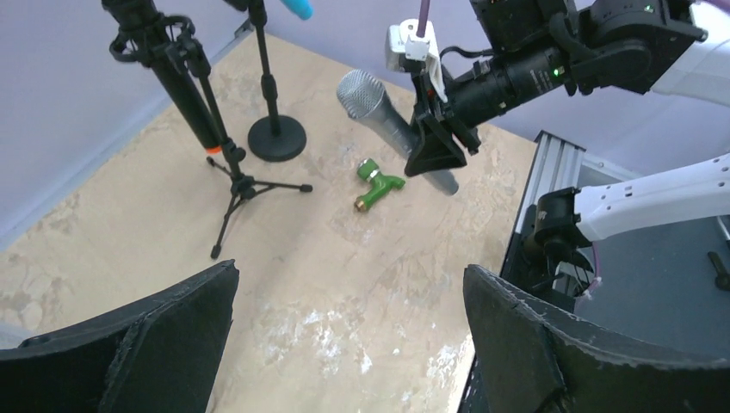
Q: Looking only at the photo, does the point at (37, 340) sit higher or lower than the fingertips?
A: Lower.
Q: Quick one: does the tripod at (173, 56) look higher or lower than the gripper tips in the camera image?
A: Higher.
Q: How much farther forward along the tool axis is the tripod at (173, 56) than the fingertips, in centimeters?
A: 28.0 centimeters.
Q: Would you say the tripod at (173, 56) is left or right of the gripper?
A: Left.
